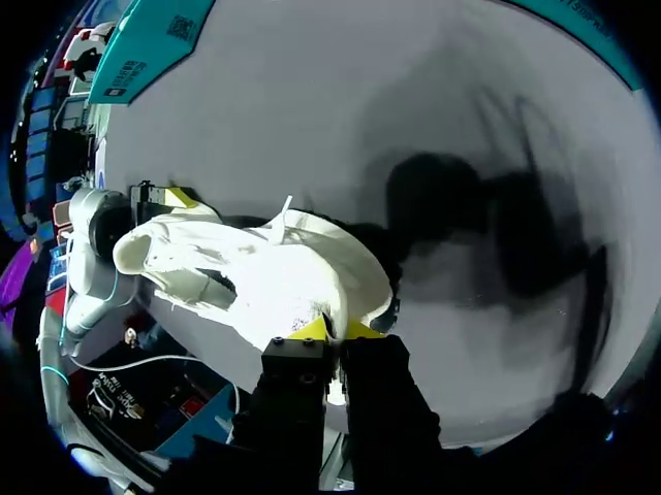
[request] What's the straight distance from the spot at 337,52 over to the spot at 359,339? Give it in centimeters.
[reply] It comes to 21.1 centimeters.
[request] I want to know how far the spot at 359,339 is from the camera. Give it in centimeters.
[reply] Roughly 8.5 centimeters from the viewpoint.
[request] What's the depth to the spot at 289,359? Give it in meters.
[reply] 0.070 meters or so.
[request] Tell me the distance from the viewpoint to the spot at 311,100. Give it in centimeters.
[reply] About 15.9 centimeters.
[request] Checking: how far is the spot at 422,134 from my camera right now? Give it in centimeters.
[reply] Approximately 13.8 centimeters.
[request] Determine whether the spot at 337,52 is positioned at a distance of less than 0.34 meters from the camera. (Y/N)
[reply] Y
